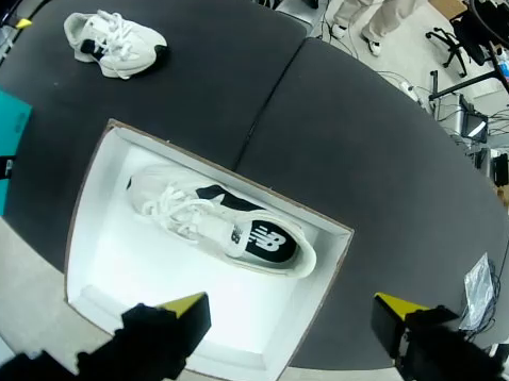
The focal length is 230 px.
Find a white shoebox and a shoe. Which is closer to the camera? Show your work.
White shoebox: pixel (127, 263), depth: about 31.0 cm
Shoe: pixel (231, 228), depth: about 27.6 cm
Comparison: 27.6 < 31.0
Closer: shoe
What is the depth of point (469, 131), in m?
1.077
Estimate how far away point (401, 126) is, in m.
0.441
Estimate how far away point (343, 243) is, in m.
0.311
